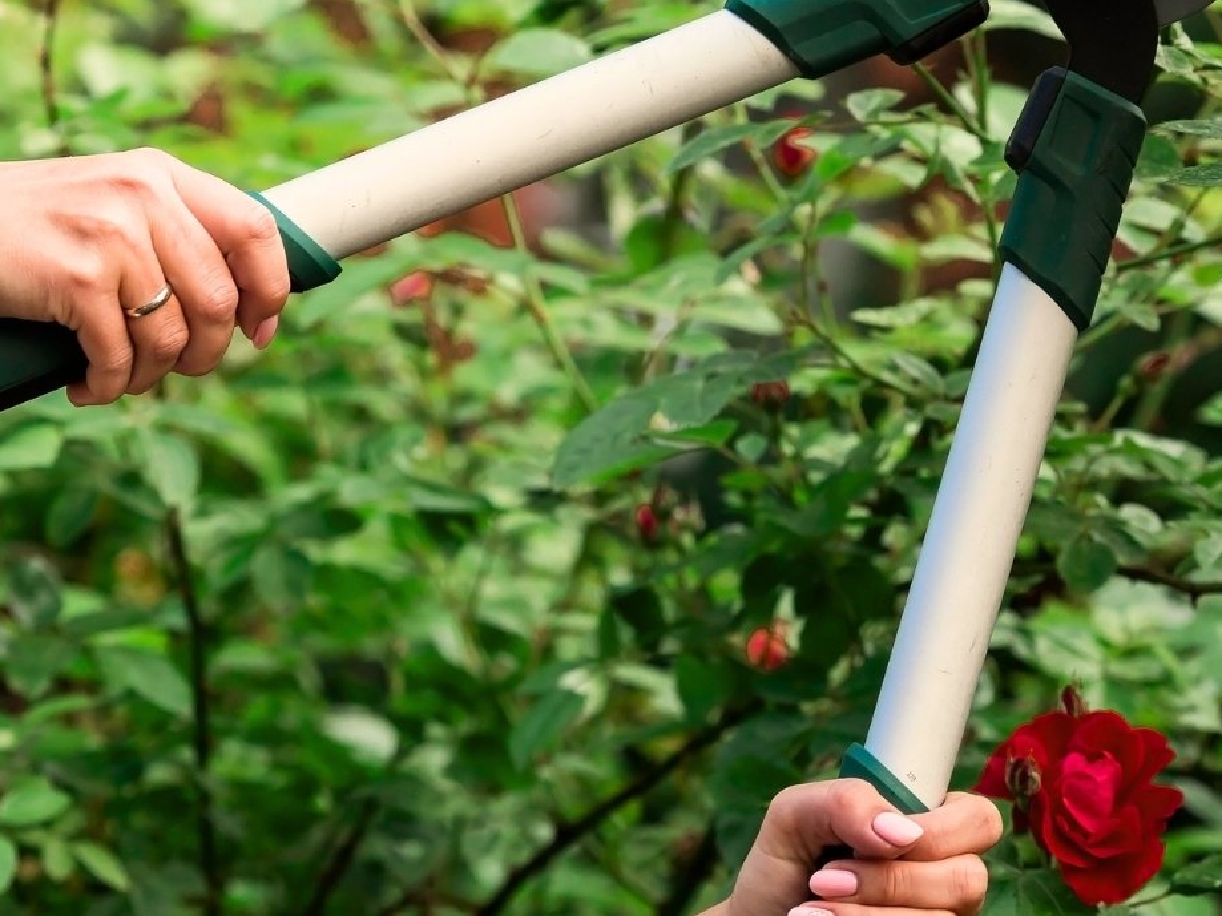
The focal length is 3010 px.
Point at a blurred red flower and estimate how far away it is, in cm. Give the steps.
Position in the image: (1088, 798)
Opposite edges: (1031, 721), (1150, 878)
Size in pixels = √((1150 − 1031)² + (878 − 721)²) = 197 px
Real size ≈ 7.2 cm
Distance from the camera = focal length × real size ÷ size in pixels = 3010 × 7.2 ÷ 197 = 110.0 cm
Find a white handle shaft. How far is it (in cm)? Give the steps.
Position in the image: (974, 536)
Opposite edges: (906, 782), (1037, 289)
Size in pixels = √((1037 − 906)² + (782 − 289)²) = 510 px
Real size ≈ 17.4 cm
Distance from the camera = focal length × real size ÷ size in pixels = 3010 × 17.4 ÷ 510 = 102.7 cm
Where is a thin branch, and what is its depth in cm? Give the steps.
Position in the image: (200, 710)
Opposite edges: (173, 509), (216, 915)
Size in pixels = √((216 − 173)² + (915 − 509)²) = 408 px
Real size ≈ 20.0 cm
Distance from the camera = focal length × real size ÷ size in pixels = 3010 × 20.0 ÷ 408 = 147.5 cm
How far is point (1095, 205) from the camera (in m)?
1.05
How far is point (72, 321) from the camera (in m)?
1.00
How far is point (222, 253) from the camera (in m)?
1.02
